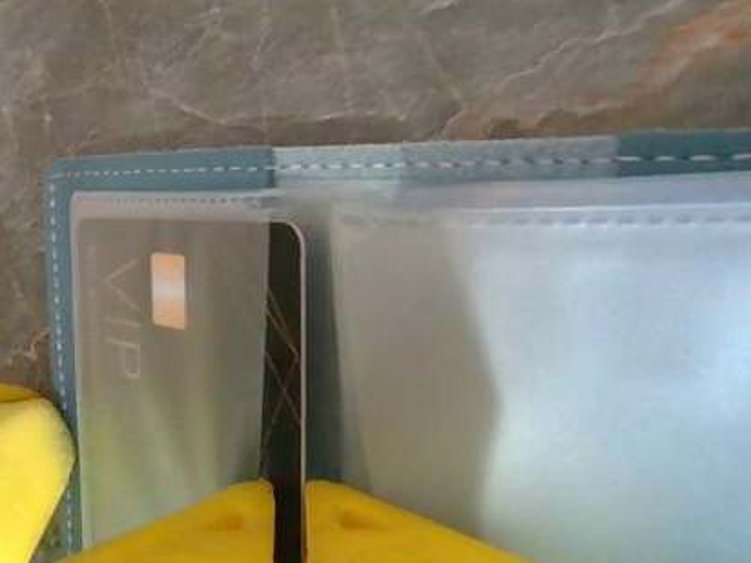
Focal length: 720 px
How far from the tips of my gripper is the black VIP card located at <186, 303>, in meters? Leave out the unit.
0.037

